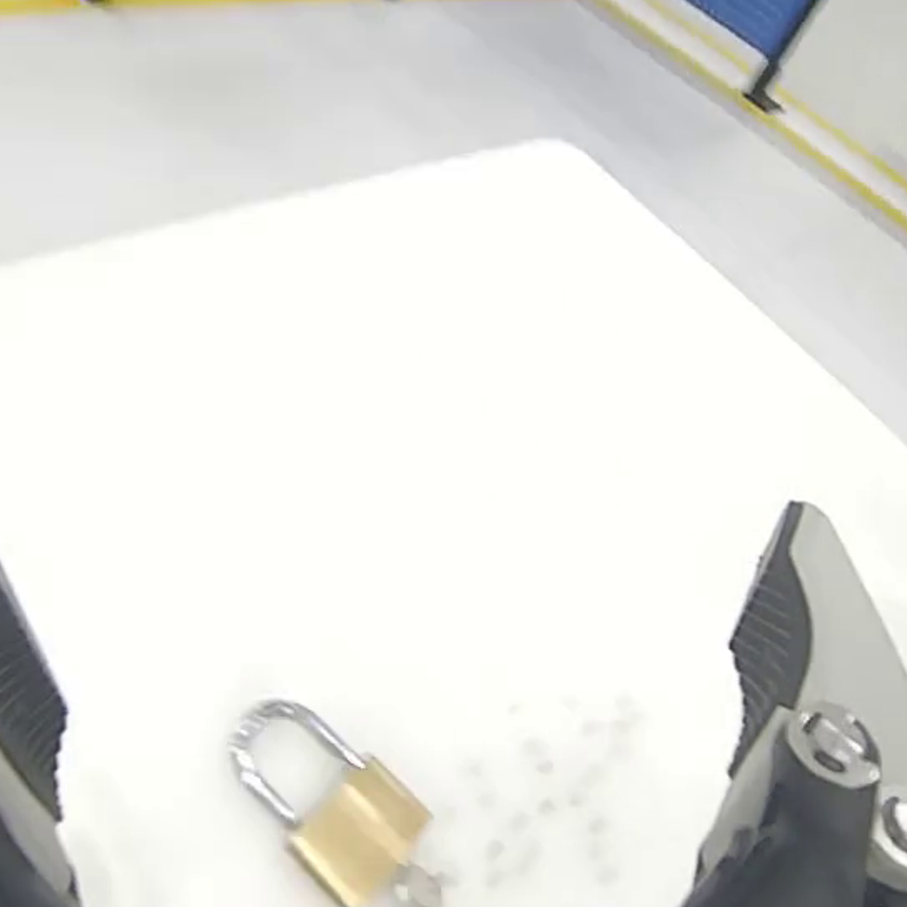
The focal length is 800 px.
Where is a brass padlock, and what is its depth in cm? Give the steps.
Pixel: (364, 827)
Edge pixels: (296, 856), (385, 768)
Apparent size = sqrt((385 - 296)^2 + (856 - 768)^2) = 125 px
Physical size ≈ 4.4 cm
Depth = focal length * physical size / apparent size = 800 * 4.4 / 125 = 28.2 cm
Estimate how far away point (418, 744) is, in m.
0.317
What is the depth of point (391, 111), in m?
2.002
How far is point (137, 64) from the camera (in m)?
1.776
